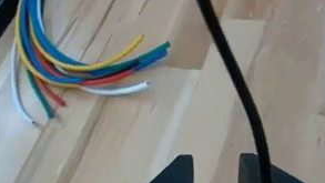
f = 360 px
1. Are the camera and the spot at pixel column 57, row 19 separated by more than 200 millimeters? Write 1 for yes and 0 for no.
1
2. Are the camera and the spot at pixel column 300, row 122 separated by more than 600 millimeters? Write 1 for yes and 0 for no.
0
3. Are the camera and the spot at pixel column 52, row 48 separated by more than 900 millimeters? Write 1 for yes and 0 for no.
0
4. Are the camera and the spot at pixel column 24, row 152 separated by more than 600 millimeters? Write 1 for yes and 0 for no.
0
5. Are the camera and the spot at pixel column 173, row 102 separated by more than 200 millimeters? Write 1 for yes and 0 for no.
1
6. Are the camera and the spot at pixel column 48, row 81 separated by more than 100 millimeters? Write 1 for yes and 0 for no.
1
